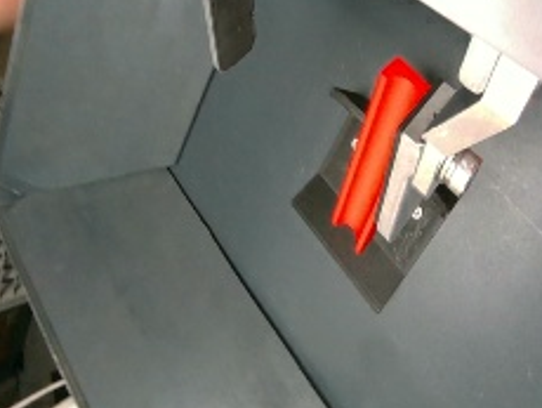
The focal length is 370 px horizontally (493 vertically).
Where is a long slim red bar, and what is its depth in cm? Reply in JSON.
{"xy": [399, 90], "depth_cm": 25.8}
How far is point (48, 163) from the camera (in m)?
0.491
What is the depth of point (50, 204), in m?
0.499
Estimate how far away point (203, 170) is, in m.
0.490
